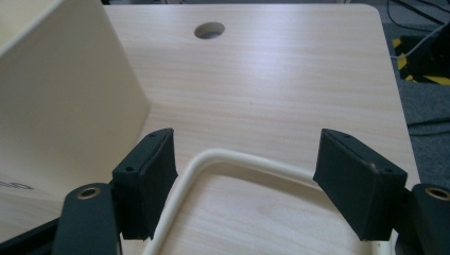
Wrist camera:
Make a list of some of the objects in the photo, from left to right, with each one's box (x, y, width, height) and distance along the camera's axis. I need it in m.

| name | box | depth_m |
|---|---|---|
| cream plastic bin | [0, 0, 149, 235] | 0.168 |
| cream plastic tray | [144, 149, 249, 106] | 0.209 |
| black cable | [408, 117, 42, 11] | 0.945 |

